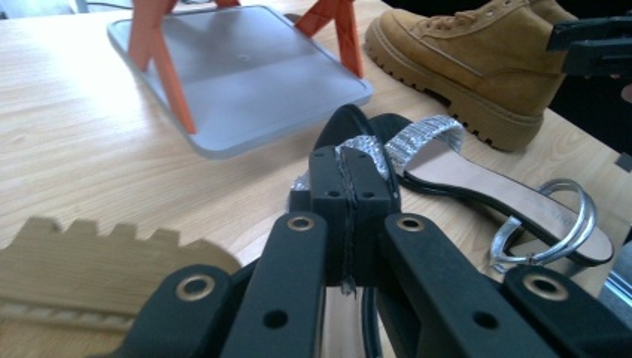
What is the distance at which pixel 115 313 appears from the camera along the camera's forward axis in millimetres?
128

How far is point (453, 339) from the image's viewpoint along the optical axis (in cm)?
4.8

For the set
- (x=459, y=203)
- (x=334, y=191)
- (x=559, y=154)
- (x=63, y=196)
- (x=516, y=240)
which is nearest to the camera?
(x=334, y=191)

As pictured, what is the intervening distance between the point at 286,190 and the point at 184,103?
12.0cm

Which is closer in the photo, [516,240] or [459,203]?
[516,240]

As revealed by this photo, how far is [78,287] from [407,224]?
0.432ft

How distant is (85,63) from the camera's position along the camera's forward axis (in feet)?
1.126

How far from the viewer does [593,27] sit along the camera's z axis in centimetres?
26.7

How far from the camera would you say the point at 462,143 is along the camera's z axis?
1.198 ft

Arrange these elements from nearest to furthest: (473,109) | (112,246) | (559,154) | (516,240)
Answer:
(112,246), (516,240), (473,109), (559,154)

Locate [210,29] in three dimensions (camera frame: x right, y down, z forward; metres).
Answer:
(-0.138, -0.198, 0.428)

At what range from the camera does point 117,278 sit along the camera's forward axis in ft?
0.441

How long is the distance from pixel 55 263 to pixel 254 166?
0.185 metres

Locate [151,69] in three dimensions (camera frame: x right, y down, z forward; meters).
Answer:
(-0.175, -0.117, 0.344)

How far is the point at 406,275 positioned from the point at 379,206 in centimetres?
2.4

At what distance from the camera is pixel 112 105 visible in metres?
0.313

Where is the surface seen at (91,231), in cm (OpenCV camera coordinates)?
(-10.0, 2.4, 14.3)

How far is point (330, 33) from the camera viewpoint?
20.44 inches

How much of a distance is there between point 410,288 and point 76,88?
0.376m

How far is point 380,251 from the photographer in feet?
0.277

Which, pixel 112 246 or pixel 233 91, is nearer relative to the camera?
pixel 112 246

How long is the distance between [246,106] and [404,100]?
218 millimetres

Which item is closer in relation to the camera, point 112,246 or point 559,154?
point 112,246
